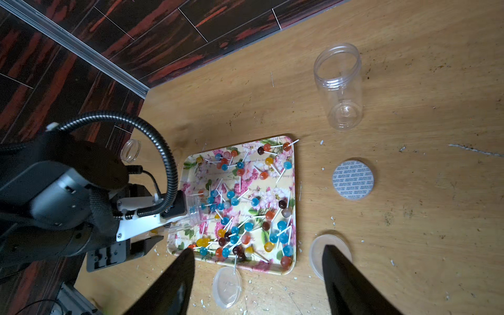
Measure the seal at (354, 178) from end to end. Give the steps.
Real span ~ 5.4 cm
Edge pixels: (339, 194), (367, 166)
Span in the image = sqrt((367 - 339)**2 + (194 - 166)**2) = 40 px
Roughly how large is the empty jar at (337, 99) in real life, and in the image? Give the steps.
Real span ~ 11.8 cm
Edge pixels: (336, 45), (339, 130)
Span in the image = sqrt((339 - 336)**2 + (130 - 45)**2) = 85 px
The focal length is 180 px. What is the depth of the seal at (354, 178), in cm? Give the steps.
Depth = focal length * real span / span in the image = 180 * 5.4 / 40 = 24.3 cm
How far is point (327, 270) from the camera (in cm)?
9.1
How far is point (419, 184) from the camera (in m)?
0.223
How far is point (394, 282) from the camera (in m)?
0.205
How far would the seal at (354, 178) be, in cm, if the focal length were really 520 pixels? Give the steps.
Depth = focal length * real span / span in the image = 520 * 5.4 / 40 = 70.2 cm
